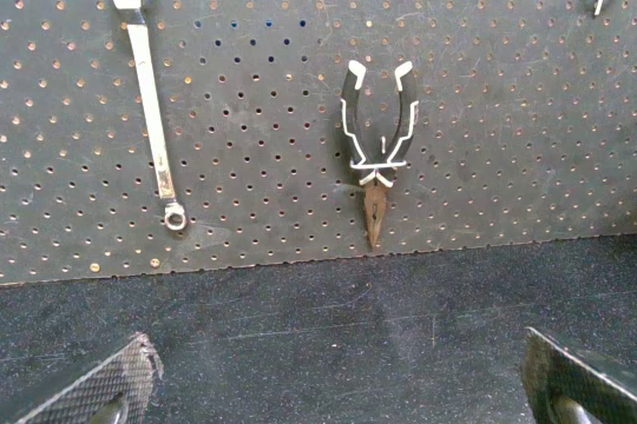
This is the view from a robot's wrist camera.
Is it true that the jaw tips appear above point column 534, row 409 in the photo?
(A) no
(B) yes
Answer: (B)
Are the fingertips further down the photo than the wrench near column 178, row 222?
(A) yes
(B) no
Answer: (A)
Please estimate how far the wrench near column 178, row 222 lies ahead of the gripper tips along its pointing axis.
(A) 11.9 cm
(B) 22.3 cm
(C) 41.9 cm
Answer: (B)
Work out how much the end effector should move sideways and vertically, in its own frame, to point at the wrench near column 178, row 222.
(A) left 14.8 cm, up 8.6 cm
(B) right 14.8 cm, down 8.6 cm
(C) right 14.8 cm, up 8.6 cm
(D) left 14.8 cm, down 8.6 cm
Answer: (D)
